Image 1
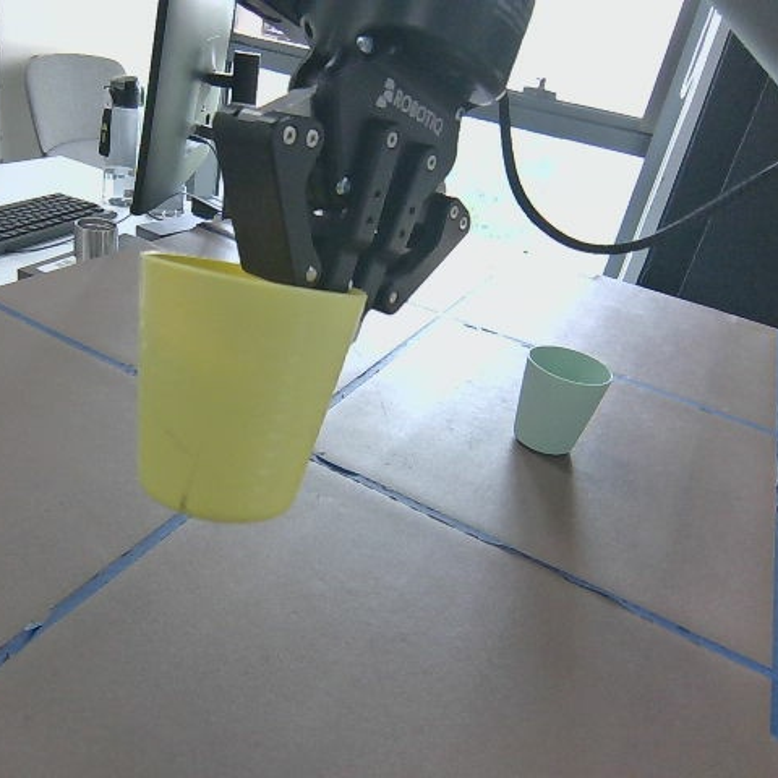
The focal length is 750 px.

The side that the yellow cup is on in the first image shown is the left.
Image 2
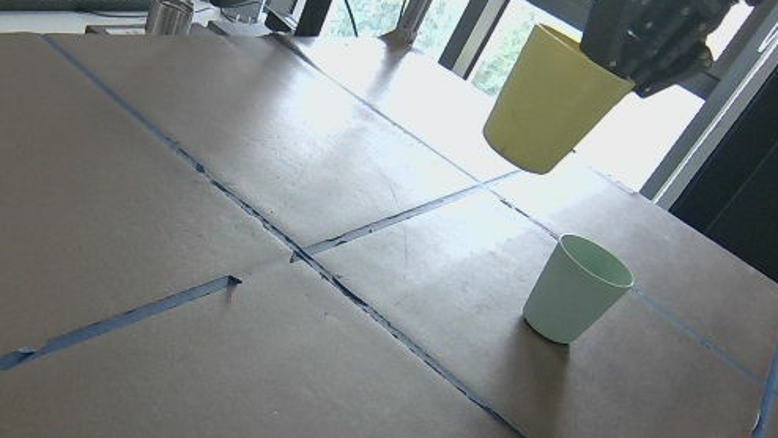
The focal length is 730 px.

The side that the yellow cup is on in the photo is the right.
